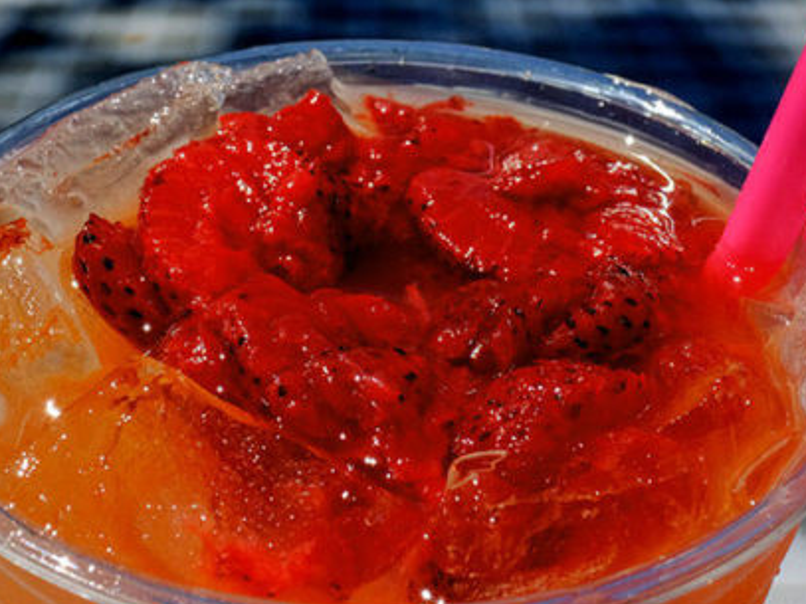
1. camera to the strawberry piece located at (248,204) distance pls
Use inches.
about 7.9 inches
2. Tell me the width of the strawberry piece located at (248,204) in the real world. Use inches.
about 0.8 inches
